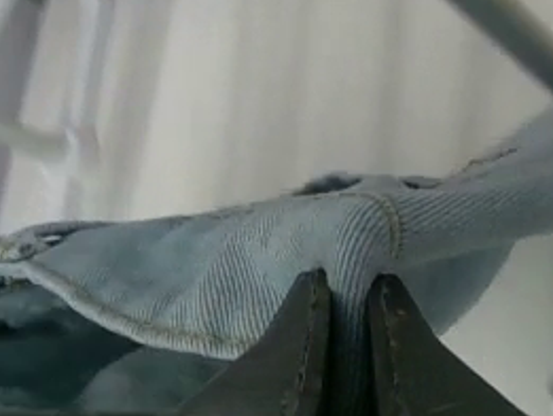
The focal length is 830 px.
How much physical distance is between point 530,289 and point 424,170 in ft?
0.387

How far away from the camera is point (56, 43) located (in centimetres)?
90.3

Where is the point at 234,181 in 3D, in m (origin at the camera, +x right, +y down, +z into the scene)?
(-0.038, -0.025, 0.693)

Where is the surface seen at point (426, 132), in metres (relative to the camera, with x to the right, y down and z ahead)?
(0.104, -0.056, 0.591)

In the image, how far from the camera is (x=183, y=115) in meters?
0.749

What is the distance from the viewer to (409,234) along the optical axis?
0.156 metres

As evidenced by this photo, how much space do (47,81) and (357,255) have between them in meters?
0.801

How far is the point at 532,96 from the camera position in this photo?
54.7 cm

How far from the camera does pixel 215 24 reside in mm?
753

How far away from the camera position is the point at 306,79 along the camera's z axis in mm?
672

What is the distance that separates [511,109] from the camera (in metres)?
0.554

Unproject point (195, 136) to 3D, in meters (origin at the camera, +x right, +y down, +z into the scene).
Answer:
(-0.073, -0.064, 0.733)

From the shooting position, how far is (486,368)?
0.523m

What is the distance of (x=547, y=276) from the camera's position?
51.1cm
